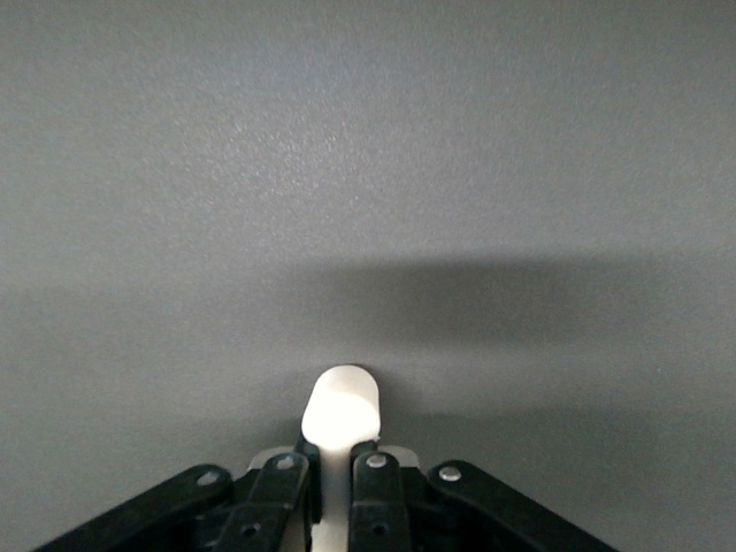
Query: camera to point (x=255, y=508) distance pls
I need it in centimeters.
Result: 9.4 cm.
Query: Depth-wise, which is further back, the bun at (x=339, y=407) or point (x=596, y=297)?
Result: Point (x=596, y=297).
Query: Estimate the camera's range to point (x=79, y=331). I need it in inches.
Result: 6.6 in.
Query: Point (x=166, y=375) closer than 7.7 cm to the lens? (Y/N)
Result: N.
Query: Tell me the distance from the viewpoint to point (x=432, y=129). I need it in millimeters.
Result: 154 mm.
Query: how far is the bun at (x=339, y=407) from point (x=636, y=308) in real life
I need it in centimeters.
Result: 11.0 cm.
